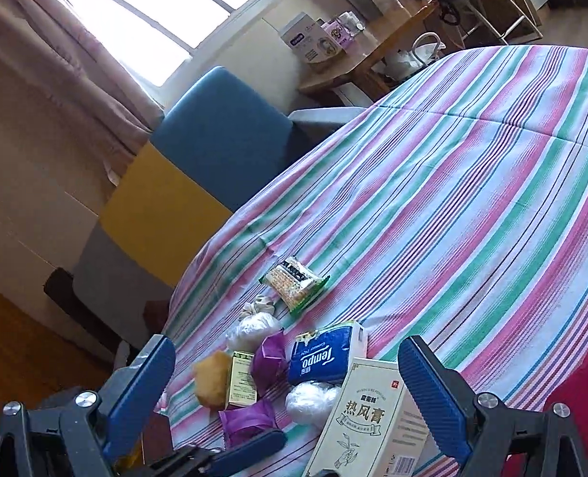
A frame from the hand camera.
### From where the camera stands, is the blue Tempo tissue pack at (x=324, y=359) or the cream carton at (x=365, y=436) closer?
the cream carton

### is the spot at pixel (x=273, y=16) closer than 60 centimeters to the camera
no

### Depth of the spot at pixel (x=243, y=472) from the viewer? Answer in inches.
9.4 inches

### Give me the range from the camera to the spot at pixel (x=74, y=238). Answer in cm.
115.6 centimeters

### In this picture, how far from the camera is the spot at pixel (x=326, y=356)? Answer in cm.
24.1 centimeters

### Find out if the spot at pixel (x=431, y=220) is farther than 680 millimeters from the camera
no

